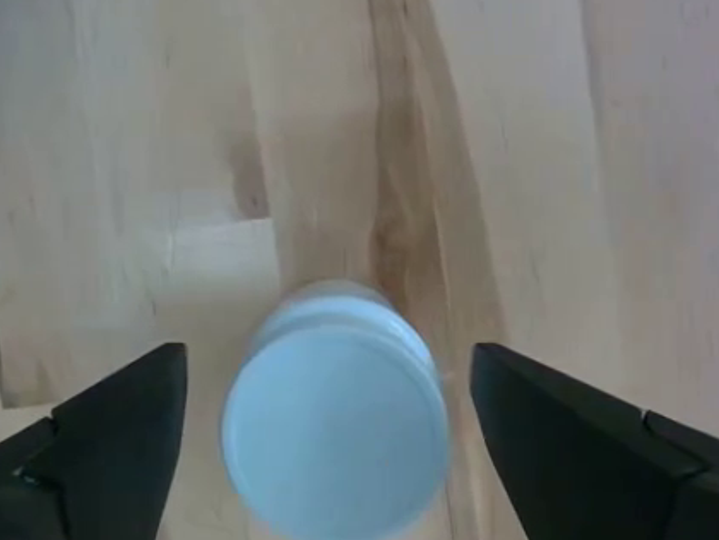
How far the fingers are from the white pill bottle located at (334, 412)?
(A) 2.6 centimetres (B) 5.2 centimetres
A
